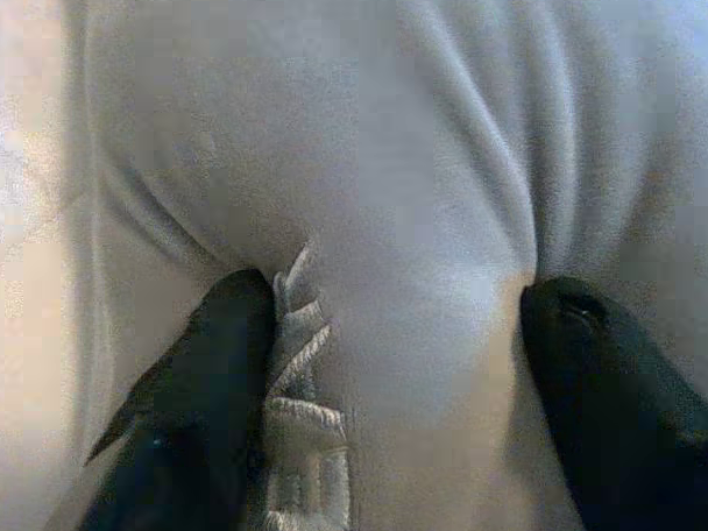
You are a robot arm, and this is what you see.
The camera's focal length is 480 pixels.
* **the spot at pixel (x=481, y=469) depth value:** 7.4 centimetres.
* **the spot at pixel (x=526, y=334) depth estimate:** 8.6 centimetres.
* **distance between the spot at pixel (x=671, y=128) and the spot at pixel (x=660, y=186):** 1.2 centimetres.
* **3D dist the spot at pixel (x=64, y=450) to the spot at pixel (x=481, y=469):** 11.3 centimetres.
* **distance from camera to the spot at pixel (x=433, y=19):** 8.8 centimetres.
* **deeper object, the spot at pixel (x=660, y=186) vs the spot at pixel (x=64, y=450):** The spot at pixel (x=64, y=450).
